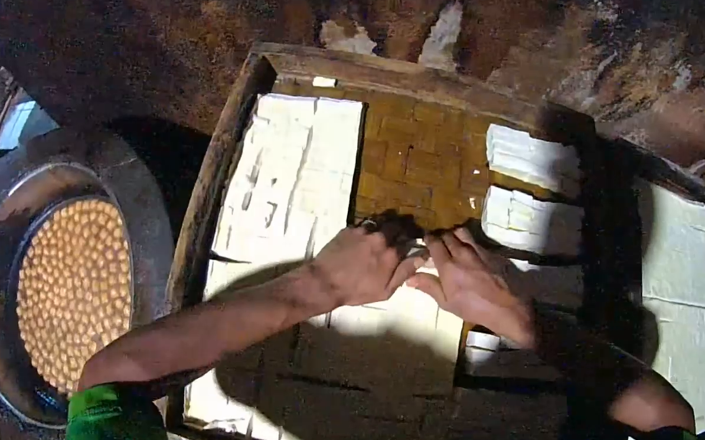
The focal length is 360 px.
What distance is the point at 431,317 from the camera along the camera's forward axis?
0.442 meters

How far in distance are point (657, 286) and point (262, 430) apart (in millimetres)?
691

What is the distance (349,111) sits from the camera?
0.525 m

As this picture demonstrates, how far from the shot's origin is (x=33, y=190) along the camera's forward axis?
1.067 metres

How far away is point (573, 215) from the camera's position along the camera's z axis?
19.52 inches

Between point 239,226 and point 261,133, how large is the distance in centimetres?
14.3

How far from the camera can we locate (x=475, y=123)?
1.900 feet

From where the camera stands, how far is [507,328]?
1.193ft

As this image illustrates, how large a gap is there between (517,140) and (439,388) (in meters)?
0.384

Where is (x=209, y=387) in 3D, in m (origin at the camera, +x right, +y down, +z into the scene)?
(-0.185, 0.208, 0.401)

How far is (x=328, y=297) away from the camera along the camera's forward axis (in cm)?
36.9

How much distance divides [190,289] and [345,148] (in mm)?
283

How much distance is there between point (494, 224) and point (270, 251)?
301 mm

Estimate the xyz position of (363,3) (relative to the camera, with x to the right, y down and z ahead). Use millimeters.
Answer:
(19, -506, 738)

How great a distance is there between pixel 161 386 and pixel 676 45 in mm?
1231

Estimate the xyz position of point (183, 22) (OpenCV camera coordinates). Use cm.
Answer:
(-47.2, -55.6, 82.3)

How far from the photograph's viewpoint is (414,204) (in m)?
0.515

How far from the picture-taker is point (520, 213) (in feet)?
1.560
